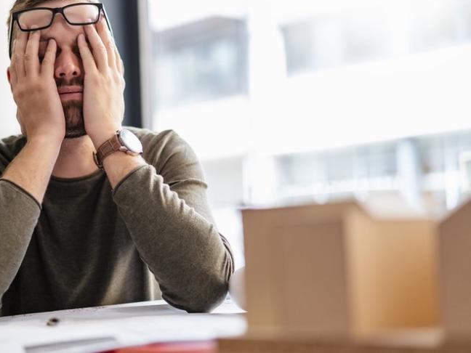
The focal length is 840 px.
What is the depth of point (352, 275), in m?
0.56
